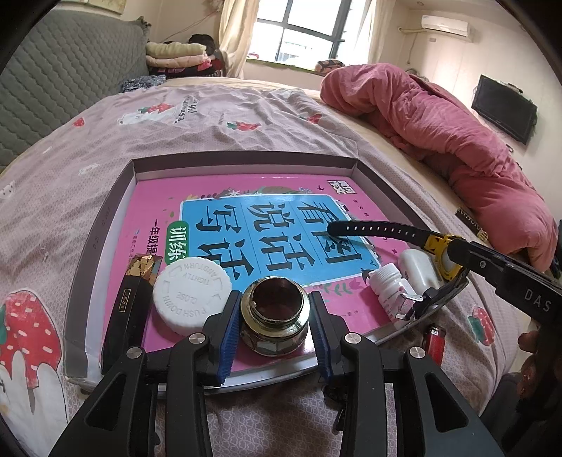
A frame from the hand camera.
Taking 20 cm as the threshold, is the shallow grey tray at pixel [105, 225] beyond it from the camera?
No
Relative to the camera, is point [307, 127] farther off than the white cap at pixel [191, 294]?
Yes
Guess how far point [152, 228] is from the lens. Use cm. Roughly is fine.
17 cm
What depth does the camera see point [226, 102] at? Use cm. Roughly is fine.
52 cm
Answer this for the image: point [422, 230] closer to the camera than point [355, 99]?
Yes
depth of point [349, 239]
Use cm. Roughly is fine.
20 cm
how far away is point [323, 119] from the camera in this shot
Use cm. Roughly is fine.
51 cm
